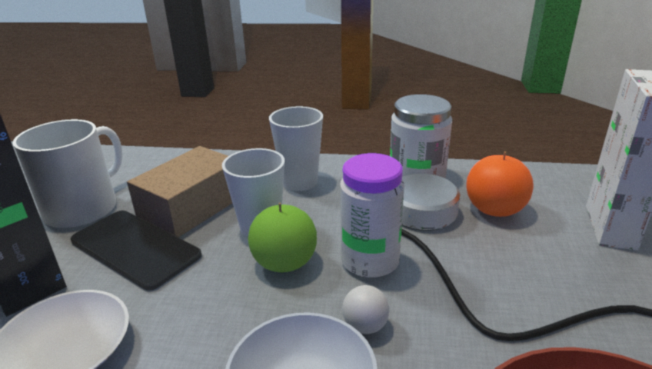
From where this photo was taken, how far away is the jar at pixel (421, 134)? Report lengths in mm. Return JSON.
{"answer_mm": 620}
distance from camera to the cup at pixel (254, 187)? Report lengths in mm. Return JSON.
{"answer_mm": 534}
Does the point at (27, 137) appear closer to the camera than the point at (650, 113) in this picture? Return JSON.
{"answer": false}
Between the point at (448, 348) and the point at (398, 151), what's closest to the camera? Return JSON.
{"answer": "point at (448, 348)"}
